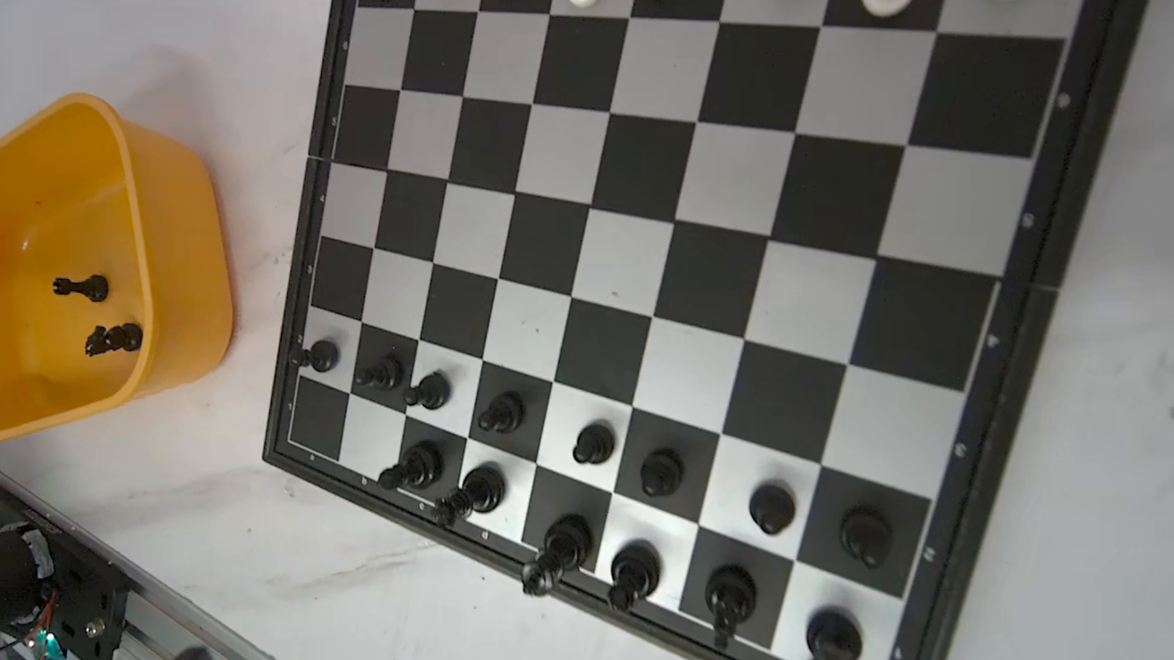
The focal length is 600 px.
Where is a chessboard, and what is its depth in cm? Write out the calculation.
Location: (684, 238)
Edge pixels: (322, 68), (1056, 289)
Size in pixels = √((1056 - 322)² + (289 - 68)²) = 767 px
True size ≈ 31.6 cm
Distance from the camera = focal length × true size / size in pixels = 600 × 31.6 / 767 = 24.7 cm
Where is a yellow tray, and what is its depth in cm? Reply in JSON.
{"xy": [84, 197], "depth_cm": 42.3}
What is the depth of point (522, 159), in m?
0.266
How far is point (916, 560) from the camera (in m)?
0.209
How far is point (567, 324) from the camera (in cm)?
25.9
